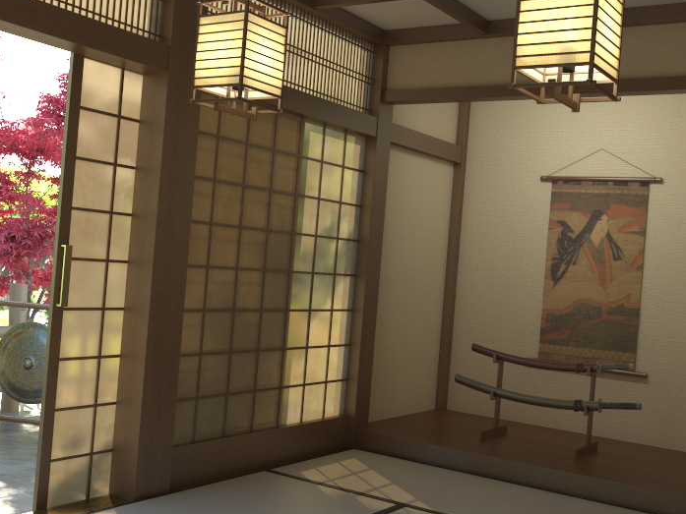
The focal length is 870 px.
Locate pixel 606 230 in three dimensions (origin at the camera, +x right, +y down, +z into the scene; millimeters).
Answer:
(2033, -205, 6687)

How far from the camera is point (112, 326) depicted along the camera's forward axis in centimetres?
460

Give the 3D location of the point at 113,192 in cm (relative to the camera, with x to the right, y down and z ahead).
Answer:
(-119, -34, 454)

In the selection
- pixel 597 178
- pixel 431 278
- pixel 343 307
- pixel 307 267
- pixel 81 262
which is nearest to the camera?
pixel 81 262

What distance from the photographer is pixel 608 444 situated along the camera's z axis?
6.35 m

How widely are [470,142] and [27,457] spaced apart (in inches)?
166

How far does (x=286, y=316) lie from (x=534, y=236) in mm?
2435

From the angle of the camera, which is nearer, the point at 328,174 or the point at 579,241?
the point at 328,174

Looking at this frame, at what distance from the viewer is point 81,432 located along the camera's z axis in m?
4.47

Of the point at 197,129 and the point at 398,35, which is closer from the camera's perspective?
the point at 197,129

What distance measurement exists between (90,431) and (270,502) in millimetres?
1011

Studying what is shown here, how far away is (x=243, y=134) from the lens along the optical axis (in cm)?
519

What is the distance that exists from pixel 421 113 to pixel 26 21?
3648 millimetres

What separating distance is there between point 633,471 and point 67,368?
3.51m

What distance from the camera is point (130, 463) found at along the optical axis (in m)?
4.55

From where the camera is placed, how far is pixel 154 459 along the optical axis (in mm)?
4623

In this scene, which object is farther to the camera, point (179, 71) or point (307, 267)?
point (307, 267)

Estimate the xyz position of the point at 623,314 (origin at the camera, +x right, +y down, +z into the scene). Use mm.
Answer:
(2128, 440, 6580)

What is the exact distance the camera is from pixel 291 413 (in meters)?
5.75

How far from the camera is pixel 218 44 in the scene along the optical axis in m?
2.91

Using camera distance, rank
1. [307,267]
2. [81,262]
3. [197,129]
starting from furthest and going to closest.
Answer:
[307,267]
[197,129]
[81,262]

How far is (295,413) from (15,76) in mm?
6676

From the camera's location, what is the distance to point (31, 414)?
7067 millimetres
